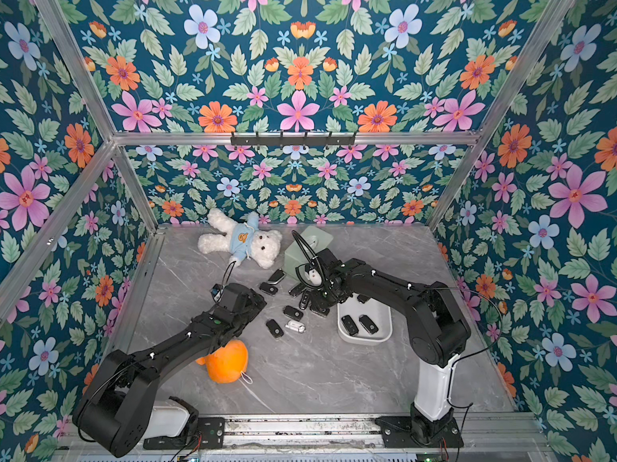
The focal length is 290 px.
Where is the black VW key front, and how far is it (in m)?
(276, 331), 0.919 m
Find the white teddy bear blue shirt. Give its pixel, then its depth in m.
(246, 241), 1.067 m
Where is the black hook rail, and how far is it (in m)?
(306, 141), 0.934 m
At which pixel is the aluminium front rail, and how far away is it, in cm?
(308, 432), 76.2 cm
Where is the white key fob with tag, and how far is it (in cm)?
(300, 327), 93.1 cm
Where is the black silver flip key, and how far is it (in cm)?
(279, 275), 104.7 cm
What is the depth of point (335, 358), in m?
0.878
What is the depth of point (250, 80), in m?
0.825
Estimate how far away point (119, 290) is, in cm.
103.8
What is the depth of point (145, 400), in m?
0.431
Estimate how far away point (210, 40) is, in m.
0.749
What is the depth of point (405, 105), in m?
0.883
